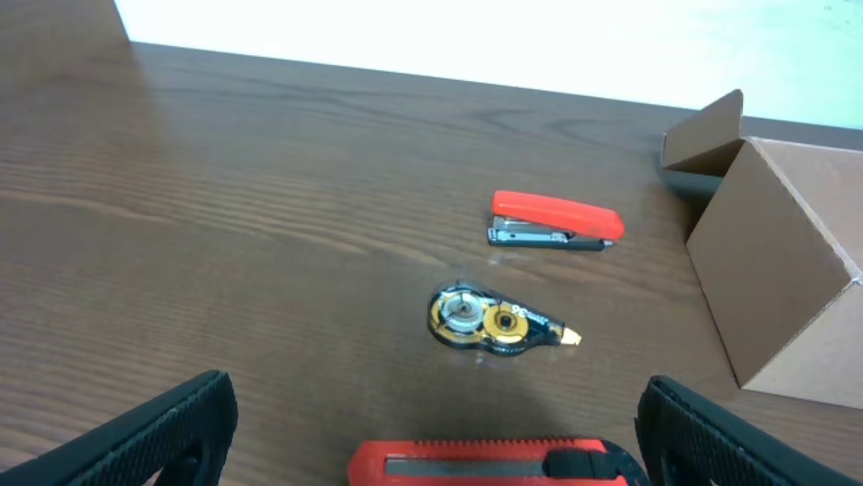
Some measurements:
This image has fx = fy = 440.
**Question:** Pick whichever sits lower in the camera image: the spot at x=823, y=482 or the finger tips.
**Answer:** The spot at x=823, y=482 is lower in the camera image.

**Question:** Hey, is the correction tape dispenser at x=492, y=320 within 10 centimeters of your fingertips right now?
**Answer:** No

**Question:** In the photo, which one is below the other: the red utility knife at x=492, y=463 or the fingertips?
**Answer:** In the photo, the red utility knife at x=492, y=463 is below the fingertips.

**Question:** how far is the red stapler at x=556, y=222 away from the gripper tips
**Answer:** Distance from the claw tips to the red stapler at x=556, y=222 is estimated at 26.0 centimeters.

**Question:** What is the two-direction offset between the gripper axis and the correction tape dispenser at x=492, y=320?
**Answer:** In the gripper's frame, pointing the fingers straight at the correction tape dispenser at x=492, y=320 calls for a shift of 3.7 centimeters right and 9.2 centimeters down.

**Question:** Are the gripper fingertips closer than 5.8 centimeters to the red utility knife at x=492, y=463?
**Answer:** No

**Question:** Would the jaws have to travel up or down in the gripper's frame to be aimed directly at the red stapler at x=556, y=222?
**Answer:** In gripper coordinates, the vertical direction toward the red stapler at x=556, y=222 is down.

